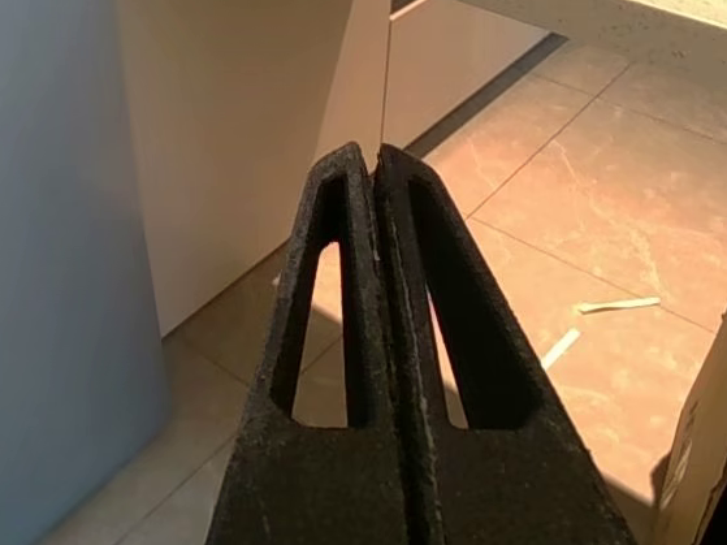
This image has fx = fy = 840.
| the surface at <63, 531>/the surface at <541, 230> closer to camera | The surface at <63, 531> |
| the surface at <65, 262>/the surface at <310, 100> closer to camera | The surface at <65, 262> |
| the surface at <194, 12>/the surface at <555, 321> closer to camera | The surface at <194, 12> |
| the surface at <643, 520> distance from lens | 119 centimeters |
